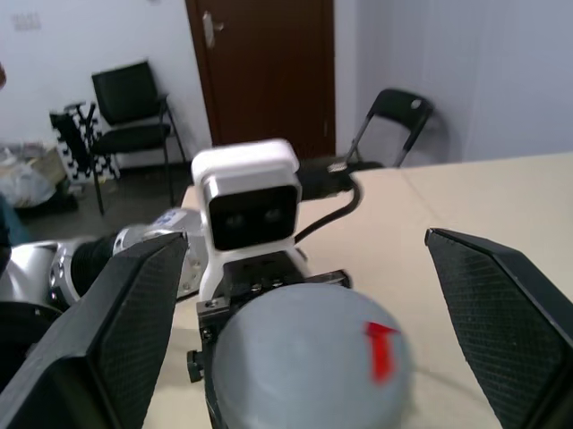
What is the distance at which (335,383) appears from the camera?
8.0 centimetres

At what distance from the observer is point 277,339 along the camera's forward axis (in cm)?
8.8

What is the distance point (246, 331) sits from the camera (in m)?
0.094

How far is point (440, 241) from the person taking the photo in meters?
0.095

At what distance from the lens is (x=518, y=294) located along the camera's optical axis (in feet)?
0.216

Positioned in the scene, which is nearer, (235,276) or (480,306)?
(480,306)

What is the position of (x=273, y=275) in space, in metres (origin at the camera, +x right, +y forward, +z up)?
(-0.003, 0.166, -0.030)

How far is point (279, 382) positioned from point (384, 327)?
2.9 cm

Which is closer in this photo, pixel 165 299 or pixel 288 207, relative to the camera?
pixel 165 299

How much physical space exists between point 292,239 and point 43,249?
0.724 feet

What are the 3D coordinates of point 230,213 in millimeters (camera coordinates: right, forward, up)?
(-21, 154, -1)

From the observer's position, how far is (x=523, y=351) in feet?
0.212

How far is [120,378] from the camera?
6.1 centimetres

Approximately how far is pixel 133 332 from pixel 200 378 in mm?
115

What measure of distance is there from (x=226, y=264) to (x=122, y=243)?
0.123m

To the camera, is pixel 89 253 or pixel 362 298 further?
pixel 89 253

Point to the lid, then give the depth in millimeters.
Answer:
[308, 357], 83 millimeters

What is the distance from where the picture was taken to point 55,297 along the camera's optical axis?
0.864 ft
